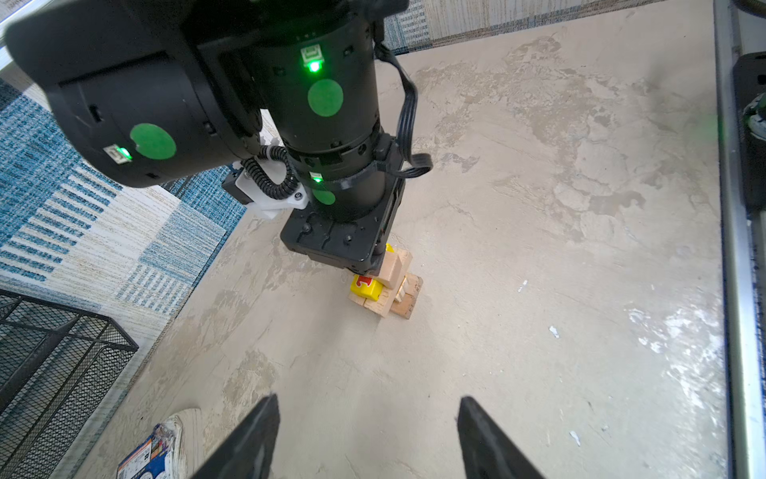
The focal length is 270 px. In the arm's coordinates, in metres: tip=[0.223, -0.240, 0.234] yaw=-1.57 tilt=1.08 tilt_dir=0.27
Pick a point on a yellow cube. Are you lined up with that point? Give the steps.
Yellow cube: pixel (365, 286)
Where the gripper would land if lowered straight down: (466, 397)
Offset right in the picture ≈ -0.076 m
Offset up in the picture ≈ 0.098 m
Picture right, in the arm's axes = (cos(yaw), sin(yaw)) = (cos(-1.57), sin(-1.57)) = (0.001, -1.000)
Picture up, in the arm's axes = (-sin(yaw), cos(yaw)) = (1.000, 0.001)
Move = offset right × picture right + offset up × picture up = -0.076 × (0.001, -1.000) + 0.098 × (1.000, 0.001) = (0.098, 0.076) m
Target = tip + move = (0.223, -0.240) + (0.098, 0.076) = (0.321, -0.164) m
Length of the move = √(0.098² + 0.076²) = 0.124 m
Lined up (within 0.02 m)? 0.124 ≥ 0.02, so no
